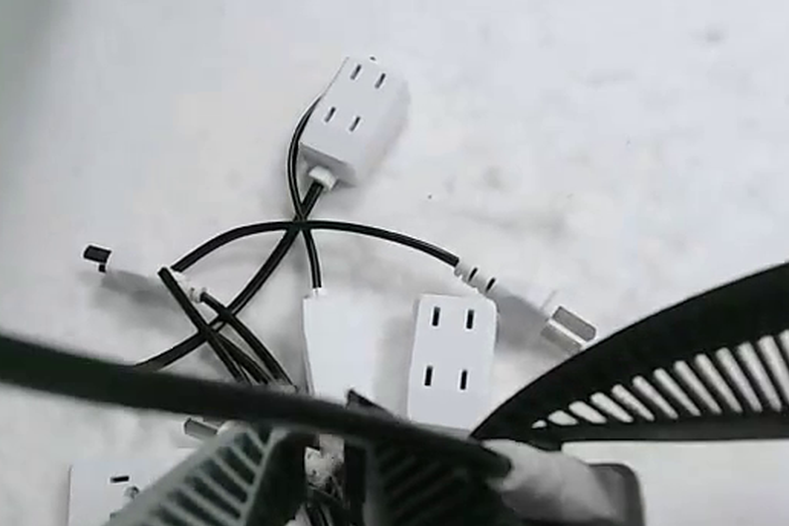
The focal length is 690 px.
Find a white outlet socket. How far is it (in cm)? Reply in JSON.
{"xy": [451, 361], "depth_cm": 24.9}
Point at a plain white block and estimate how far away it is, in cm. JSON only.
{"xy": [341, 341], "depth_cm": 25.7}
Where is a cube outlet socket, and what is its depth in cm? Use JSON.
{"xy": [350, 120], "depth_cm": 28.3}
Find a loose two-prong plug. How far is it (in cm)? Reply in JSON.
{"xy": [552, 320], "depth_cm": 25.5}
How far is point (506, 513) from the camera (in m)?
0.097
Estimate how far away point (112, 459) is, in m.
0.247
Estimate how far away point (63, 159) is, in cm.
32.9
